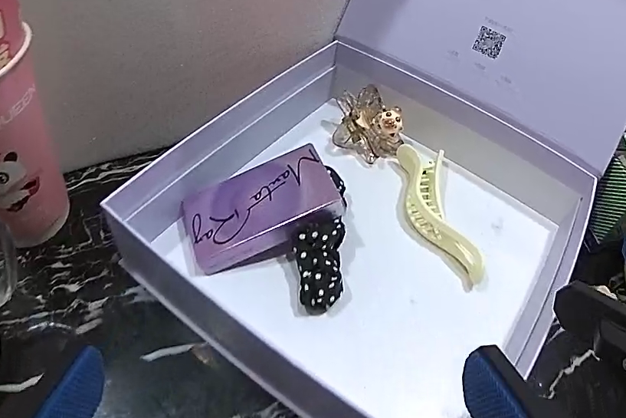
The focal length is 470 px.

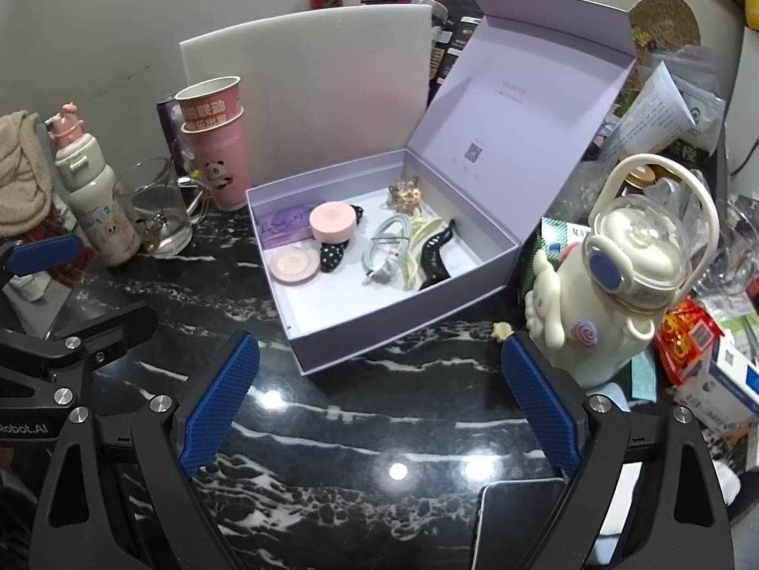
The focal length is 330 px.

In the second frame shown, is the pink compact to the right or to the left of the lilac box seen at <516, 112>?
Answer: left
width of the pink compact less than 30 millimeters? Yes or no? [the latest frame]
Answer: no
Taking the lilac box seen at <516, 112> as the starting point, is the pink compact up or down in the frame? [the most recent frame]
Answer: down
